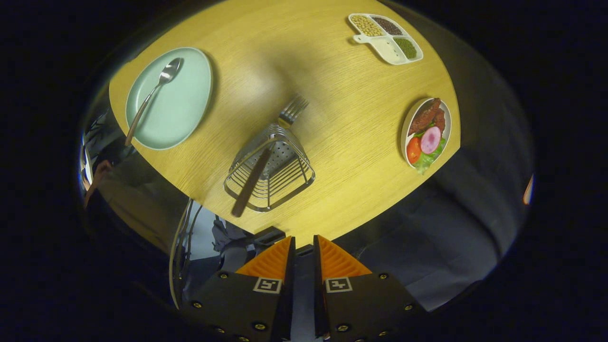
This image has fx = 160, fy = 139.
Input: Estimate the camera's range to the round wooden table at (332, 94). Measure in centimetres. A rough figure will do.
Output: 22 cm
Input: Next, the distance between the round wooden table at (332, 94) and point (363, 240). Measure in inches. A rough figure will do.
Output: 28 in
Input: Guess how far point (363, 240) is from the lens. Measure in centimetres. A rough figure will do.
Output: 65 cm
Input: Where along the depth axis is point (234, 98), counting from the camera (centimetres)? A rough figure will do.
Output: 19 cm
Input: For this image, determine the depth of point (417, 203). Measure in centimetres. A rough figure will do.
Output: 55 cm
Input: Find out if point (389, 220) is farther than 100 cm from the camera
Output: no
